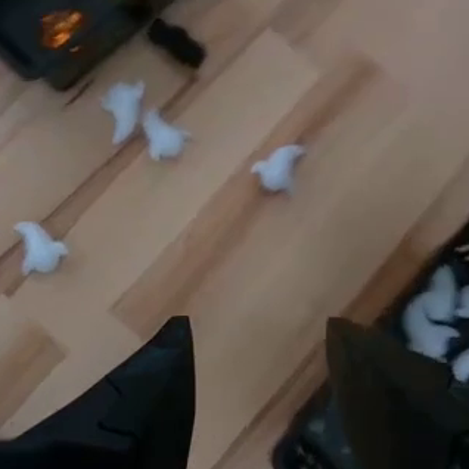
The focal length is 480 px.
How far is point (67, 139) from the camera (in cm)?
25.3
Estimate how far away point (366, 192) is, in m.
0.261
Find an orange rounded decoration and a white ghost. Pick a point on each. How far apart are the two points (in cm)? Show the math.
Orange rounded decoration: at (64, 21), depth ≈ 25.1 cm
White ghost: at (47, 249), depth ≈ 23.8 cm
Offset in the image plane ≈ 12.1 cm
Depth offset = 25.1 − 23.8 = 1.3 cm
Straight-line distance = √(offset in the image plane² + depth offset²) = √(12.1² + 1.3²) = 12.2 cm
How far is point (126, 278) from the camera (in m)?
0.247
